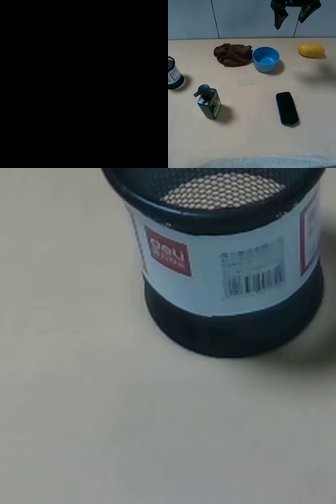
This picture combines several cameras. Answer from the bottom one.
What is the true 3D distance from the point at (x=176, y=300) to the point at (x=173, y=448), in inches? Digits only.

2.5

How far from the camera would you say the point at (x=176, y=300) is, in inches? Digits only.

13.1

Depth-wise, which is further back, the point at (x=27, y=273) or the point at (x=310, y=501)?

point at (x=27, y=273)

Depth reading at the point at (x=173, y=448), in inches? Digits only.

13.3

